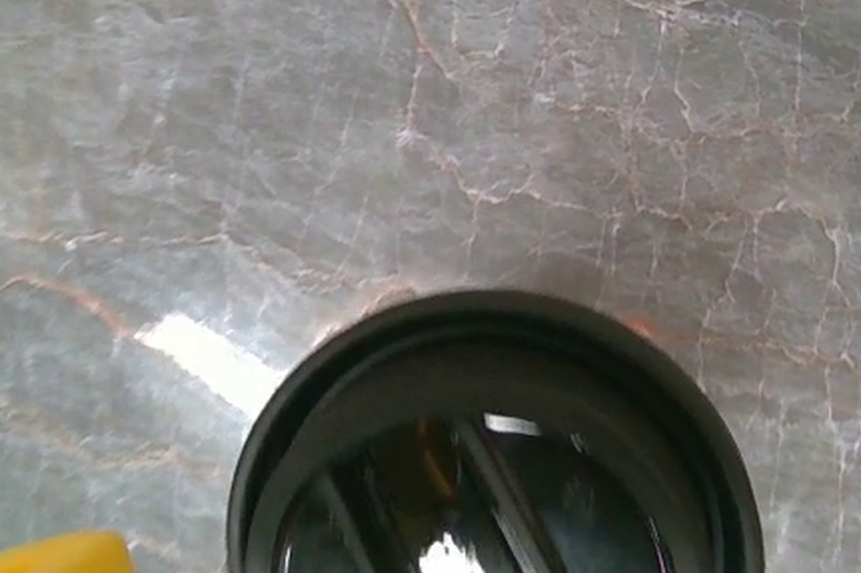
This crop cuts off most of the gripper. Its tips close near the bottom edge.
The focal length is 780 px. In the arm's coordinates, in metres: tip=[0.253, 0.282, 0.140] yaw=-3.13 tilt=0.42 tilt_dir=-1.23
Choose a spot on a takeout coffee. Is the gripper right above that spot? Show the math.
Takeout coffee: at (494, 546)
Spot straight below the gripper: (544, 509)
Gap right in the picture ≈ -0.007 m
Gap up in the picture ≈ -0.007 m
Picture right, in the arm's axes = (cos(yaw), sin(yaw)) = (cos(-3.13), sin(-3.13)) = (-1.000, -0.012)
Picture up, in the arm's axes = (-sin(yaw), cos(yaw)) = (0.012, -1.000)
Move = gap right * picture right + gap up * picture up = -0.007 * (-1.000, -0.012) + (-0.007) * (0.012, -1.000) = (0.007, 0.007) m
New position = tip + move = (0.253, 0.282) + (0.007, 0.007) = (0.260, 0.289) m
Length of the move = sqrt(0.007^2 + 0.007^2) = 0.010 m
Lined up (within 0.02 m)? 0.010 < 0.02, so yes
